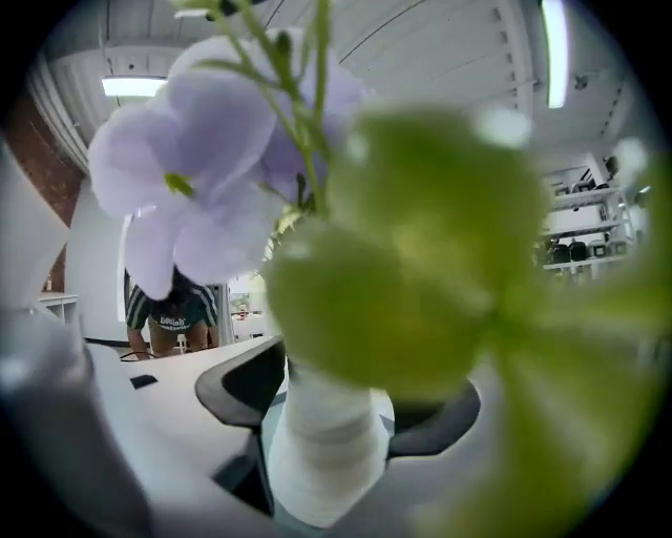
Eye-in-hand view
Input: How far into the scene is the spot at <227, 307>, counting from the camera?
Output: 0.313m.
